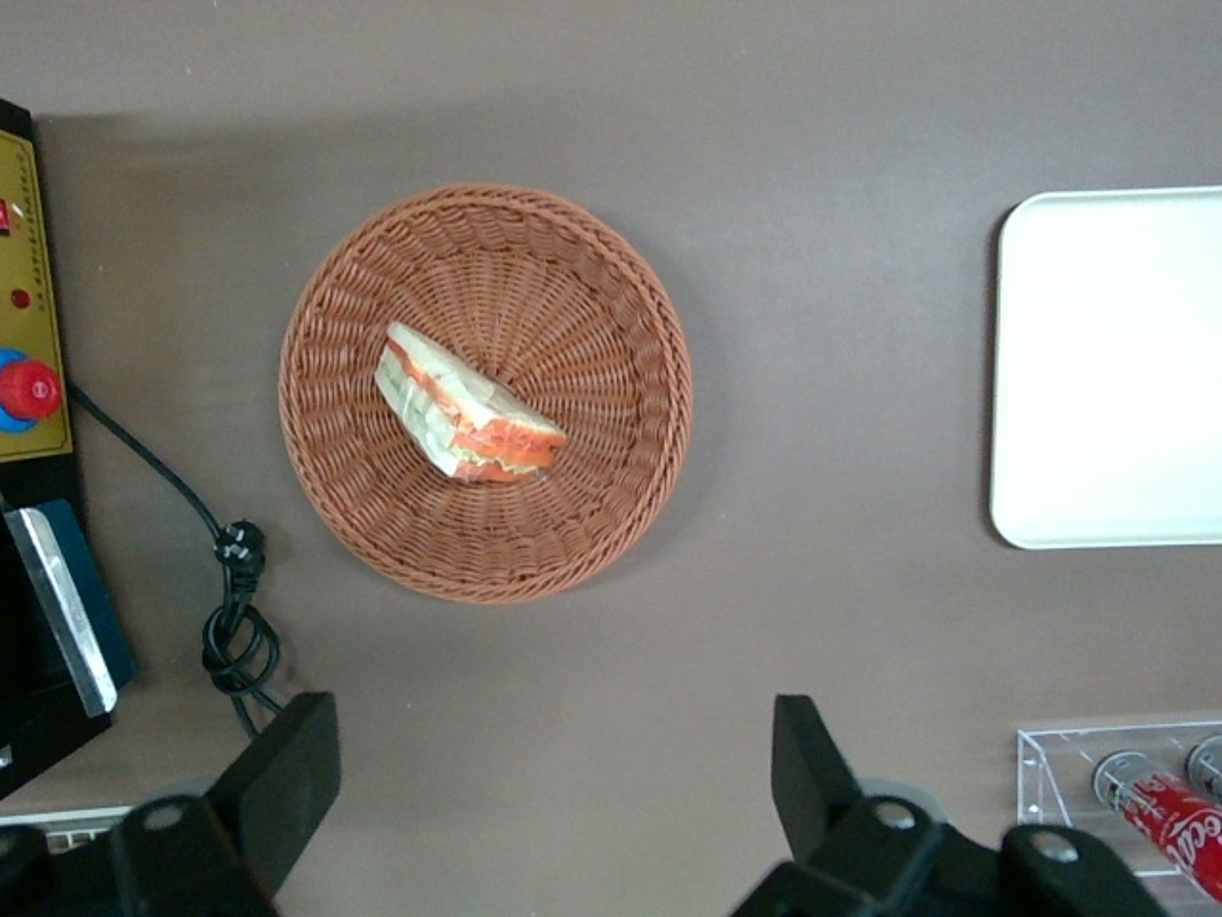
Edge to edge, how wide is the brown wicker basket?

0.288 m.

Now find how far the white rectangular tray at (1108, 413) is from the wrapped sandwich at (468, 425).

0.478 m.

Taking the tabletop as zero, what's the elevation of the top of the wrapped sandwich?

0.128 m.

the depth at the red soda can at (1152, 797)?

0.566 m.

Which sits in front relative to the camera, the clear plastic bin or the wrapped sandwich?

The wrapped sandwich.

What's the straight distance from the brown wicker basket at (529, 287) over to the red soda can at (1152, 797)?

0.613 m.

